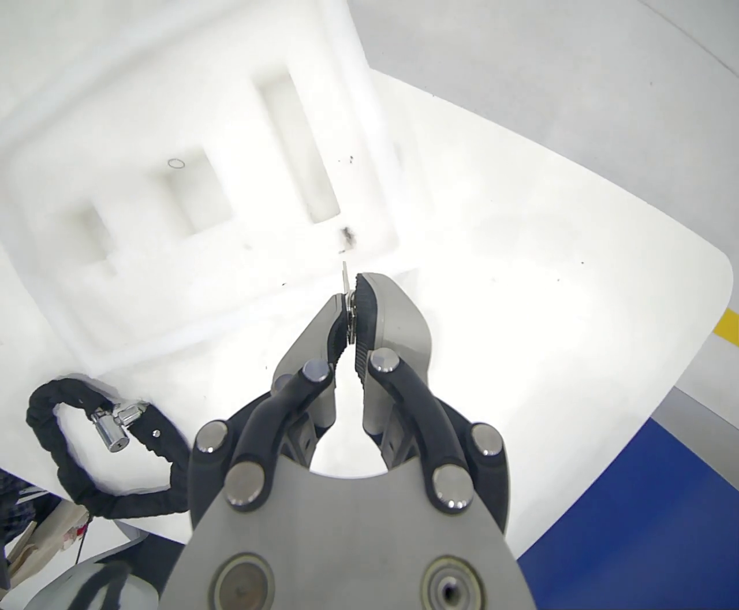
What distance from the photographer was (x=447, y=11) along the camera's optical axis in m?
0.58

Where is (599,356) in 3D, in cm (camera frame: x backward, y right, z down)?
(-26.3, 23.7, 6.4)

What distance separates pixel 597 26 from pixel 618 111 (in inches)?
7.92

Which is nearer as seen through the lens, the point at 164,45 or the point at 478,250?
the point at 164,45

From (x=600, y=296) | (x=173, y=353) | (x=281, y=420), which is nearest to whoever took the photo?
(x=281, y=420)

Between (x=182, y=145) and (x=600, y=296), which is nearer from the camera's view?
(x=182, y=145)

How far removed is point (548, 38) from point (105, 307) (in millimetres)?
950

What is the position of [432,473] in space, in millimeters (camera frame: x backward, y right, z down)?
(-58, 15, 39)

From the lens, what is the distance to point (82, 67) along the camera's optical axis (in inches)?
5.96

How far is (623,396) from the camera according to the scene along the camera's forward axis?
0.28m

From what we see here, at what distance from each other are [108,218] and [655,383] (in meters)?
0.54

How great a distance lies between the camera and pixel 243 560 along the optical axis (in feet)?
0.15

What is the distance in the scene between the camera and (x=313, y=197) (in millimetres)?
191

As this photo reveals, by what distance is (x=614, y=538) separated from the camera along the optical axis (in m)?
0.29

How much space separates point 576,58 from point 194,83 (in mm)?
846

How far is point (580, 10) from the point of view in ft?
1.81

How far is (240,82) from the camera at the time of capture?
167mm
